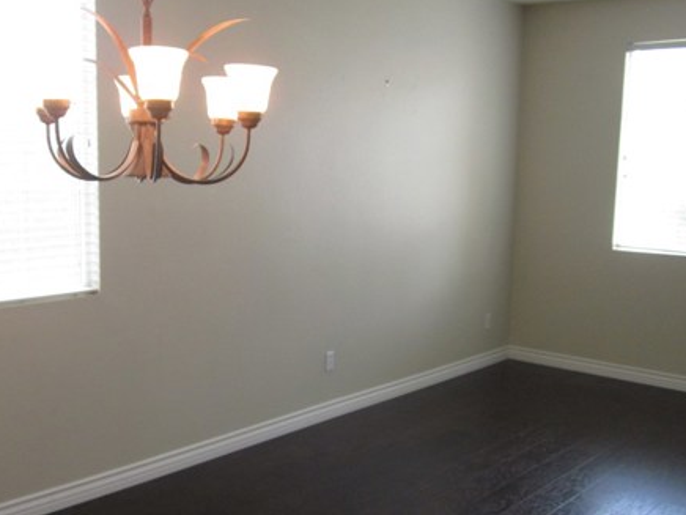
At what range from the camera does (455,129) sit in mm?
5339

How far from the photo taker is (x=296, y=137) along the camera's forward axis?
4.14 metres

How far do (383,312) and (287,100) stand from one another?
4.84ft

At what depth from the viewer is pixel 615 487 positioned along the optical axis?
3742 mm

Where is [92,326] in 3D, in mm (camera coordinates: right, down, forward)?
(-1046, 288, 3301)

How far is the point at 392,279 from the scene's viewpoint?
194 inches

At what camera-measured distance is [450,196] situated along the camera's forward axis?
538 cm

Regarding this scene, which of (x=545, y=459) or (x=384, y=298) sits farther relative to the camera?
(x=384, y=298)

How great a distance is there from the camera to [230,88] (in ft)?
6.84

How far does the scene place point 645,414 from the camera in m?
4.87

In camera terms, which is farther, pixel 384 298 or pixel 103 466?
pixel 384 298

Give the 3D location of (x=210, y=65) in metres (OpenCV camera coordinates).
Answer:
(-0.60, -0.87, 3.66)

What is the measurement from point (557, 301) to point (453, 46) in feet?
6.48

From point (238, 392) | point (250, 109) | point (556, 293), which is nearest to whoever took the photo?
point (250, 109)

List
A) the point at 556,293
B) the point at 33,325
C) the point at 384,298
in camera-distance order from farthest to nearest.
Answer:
1. the point at 556,293
2. the point at 384,298
3. the point at 33,325

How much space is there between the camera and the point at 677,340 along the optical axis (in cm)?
540

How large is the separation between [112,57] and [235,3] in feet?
2.49

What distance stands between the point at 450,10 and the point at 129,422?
3233 mm

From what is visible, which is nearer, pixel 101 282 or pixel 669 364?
pixel 101 282

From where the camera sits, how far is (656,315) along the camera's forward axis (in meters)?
5.47

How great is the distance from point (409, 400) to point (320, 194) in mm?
1478

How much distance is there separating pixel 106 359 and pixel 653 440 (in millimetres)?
2924

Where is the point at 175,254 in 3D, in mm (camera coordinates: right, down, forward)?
(-756, -14, 3605)
